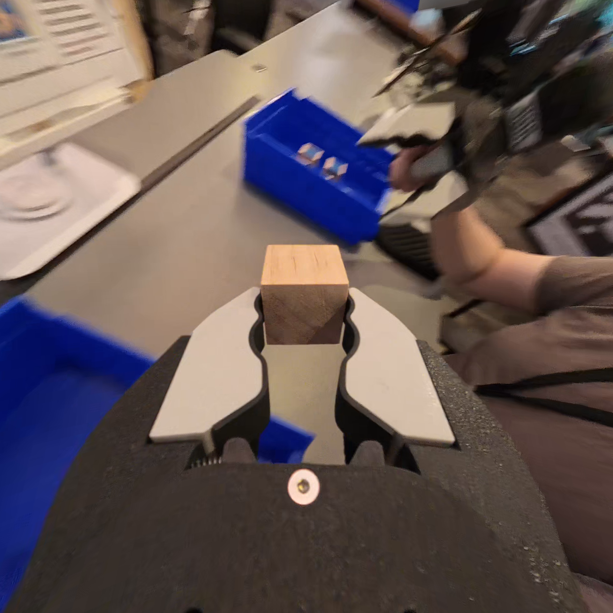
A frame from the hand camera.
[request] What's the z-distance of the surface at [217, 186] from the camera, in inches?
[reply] 18.7
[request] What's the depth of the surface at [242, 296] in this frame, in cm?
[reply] 11.7
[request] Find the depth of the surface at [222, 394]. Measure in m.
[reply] 0.071
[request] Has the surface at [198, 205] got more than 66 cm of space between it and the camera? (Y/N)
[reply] N
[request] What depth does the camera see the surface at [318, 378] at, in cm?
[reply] 37.6
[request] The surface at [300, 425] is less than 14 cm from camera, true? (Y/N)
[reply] N
